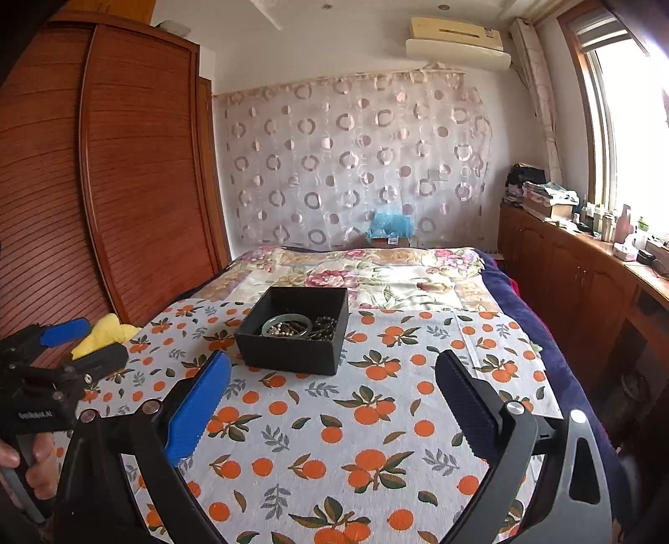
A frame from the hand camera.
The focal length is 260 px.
Operator: how far away is point [386, 300] from the camera in this shot
Spell it out.
Robot: One thousand fourteen millimetres.
Operator: how far away is point [192, 243] from the camera in this shot
Spell it out.
Robot: One thousand one hundred ninety-three millimetres.
Operator: how far away is point [550, 284] from the camera in this shot
Spell it out.
Robot: One thousand one hundred sixty-one millimetres.
Operator: how far away is point [523, 201] from the camera in this shot
Spell it out.
Robot: One thousand four hundred seventy-one millimetres.
Operator: how far away is point [269, 254] from the camera in this shot
Spell it out.
Robot: One thousand five hundred two millimetres.
Operator: how far away is point [444, 284] from the camera in this shot
Spell it out.
Robot: One thousand eighty-two millimetres.
